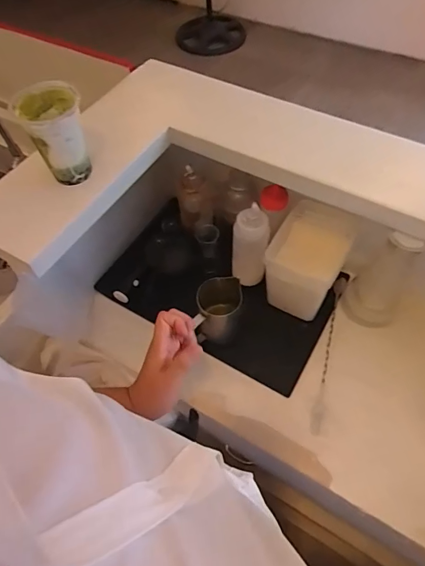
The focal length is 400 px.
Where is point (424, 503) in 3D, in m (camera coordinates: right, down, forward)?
(0.332, 0.345, 0.635)

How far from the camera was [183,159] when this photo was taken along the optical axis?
726 mm

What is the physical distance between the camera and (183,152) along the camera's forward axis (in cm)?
70.8

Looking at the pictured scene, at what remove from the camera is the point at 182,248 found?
838 mm

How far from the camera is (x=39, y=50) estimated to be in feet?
2.881

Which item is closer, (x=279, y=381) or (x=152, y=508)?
(x=152, y=508)

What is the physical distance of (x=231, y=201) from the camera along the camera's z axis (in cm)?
75.7

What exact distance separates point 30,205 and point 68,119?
0.546 feet

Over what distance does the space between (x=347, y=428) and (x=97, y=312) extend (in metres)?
0.506

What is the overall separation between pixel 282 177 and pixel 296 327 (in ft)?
0.983

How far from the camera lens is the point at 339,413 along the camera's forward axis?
2.286 feet

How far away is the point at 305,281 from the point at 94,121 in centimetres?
47.7

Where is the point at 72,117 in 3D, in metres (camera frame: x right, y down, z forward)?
(-0.185, -0.220, 0.533)

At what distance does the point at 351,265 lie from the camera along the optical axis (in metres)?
0.824

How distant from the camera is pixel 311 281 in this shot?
668mm

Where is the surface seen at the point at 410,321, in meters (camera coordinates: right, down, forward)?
(0.370, 0.072, 0.758)

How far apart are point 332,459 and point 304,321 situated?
245 millimetres

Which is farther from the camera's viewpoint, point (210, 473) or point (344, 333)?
point (344, 333)

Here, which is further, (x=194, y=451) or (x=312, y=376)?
(x=312, y=376)

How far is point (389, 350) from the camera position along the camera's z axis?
0.747 metres

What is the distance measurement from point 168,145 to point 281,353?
43.4cm

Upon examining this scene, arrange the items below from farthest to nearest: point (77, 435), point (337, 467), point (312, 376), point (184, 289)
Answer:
point (184, 289), point (312, 376), point (337, 467), point (77, 435)

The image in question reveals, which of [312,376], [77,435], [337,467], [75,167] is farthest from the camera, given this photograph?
[312,376]
